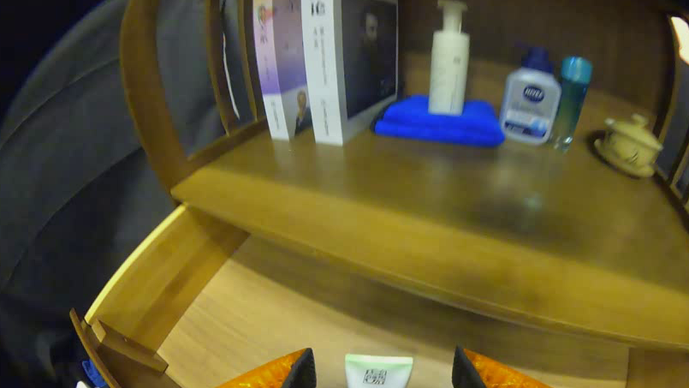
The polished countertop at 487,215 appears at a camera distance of 17.2 cm.
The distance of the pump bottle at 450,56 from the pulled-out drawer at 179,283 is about 40.3 cm.
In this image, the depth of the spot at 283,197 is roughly 21.8 cm.
